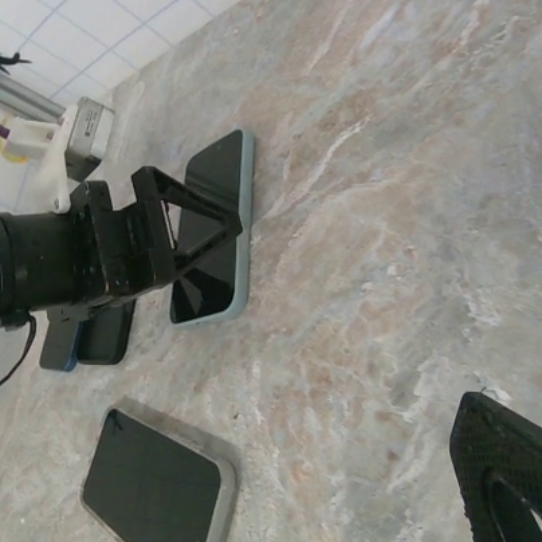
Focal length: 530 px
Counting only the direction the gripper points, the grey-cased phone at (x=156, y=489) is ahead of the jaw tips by 151 millimetres.
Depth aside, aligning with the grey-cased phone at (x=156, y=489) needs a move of 36 millimetres to the left and 213 millimetres down.
